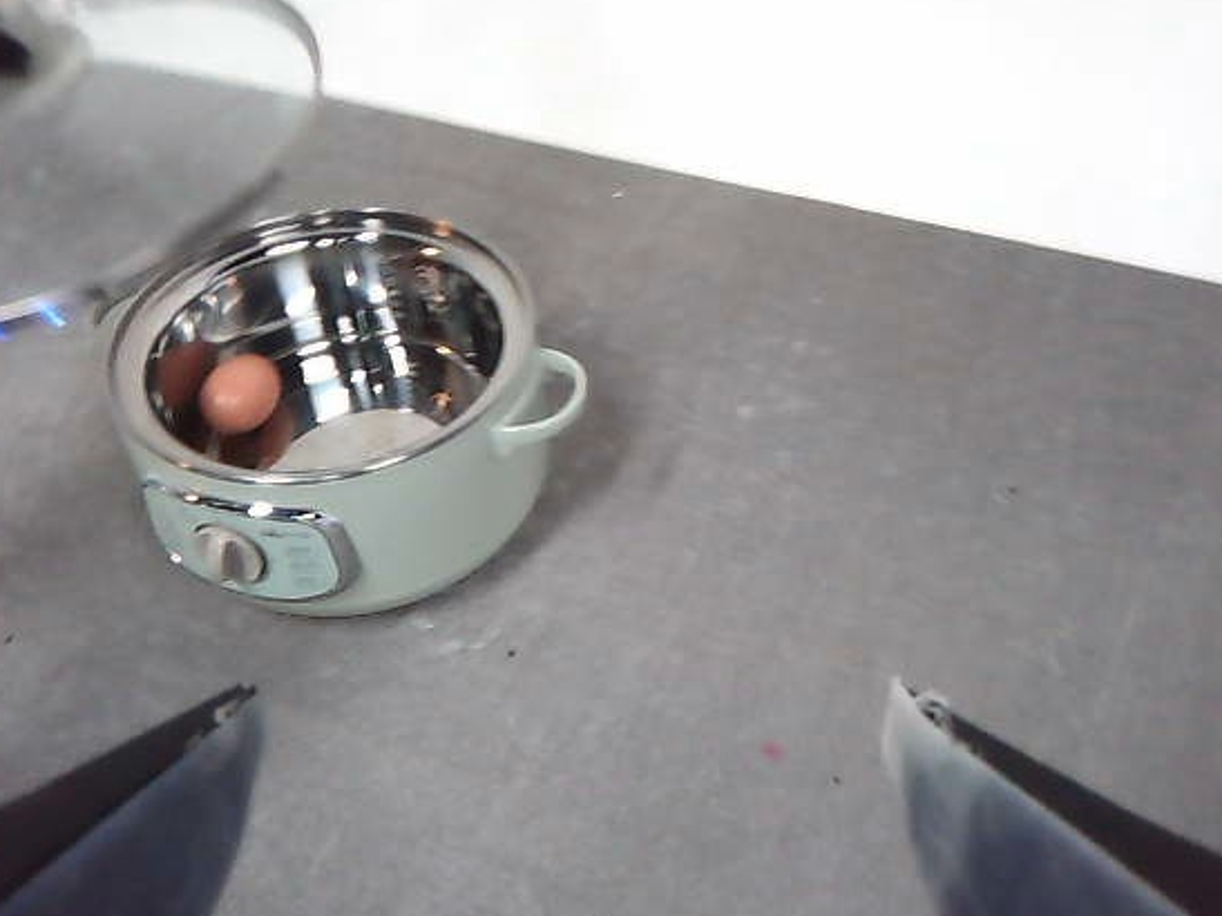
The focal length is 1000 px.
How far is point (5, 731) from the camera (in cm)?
55.8
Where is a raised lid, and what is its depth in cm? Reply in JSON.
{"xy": [86, 166], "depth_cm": 91.0}
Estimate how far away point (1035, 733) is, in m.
0.55
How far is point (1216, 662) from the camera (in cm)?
57.0
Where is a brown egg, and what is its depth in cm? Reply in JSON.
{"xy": [242, 387], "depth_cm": 60.5}
